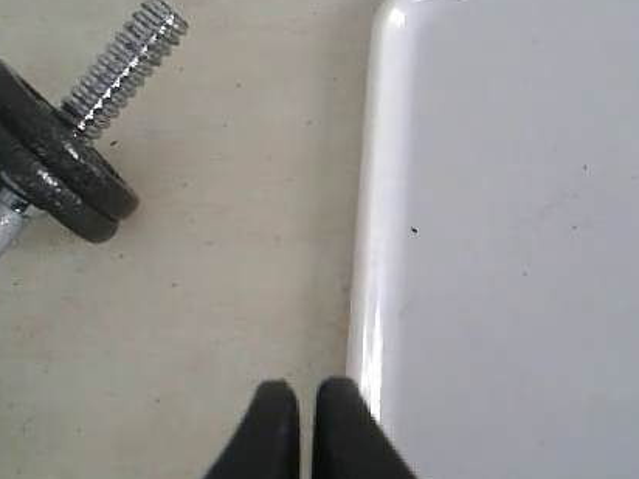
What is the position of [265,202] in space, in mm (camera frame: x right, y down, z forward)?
(-26, -18, 366)

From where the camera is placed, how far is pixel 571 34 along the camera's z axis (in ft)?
1.074

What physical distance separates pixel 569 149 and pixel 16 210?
0.238 m

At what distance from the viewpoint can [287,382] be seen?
1.110 feet

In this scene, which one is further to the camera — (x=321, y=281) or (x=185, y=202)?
(x=185, y=202)

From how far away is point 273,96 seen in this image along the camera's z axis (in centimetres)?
38.0

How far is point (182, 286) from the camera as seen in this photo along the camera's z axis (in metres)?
0.372

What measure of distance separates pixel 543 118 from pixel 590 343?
0.312 ft

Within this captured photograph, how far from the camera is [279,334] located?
34.6 centimetres

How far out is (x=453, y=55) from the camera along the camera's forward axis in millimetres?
345

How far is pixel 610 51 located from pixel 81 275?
27.4 cm

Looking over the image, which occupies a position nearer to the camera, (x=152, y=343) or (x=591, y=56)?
(x=591, y=56)

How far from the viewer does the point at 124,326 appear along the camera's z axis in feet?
1.245

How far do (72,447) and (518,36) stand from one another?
283mm

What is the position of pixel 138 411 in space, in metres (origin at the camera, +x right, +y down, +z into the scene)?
(-0.086, 0.082, 0.364)

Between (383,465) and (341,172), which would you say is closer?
(383,465)

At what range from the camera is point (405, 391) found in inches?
12.43
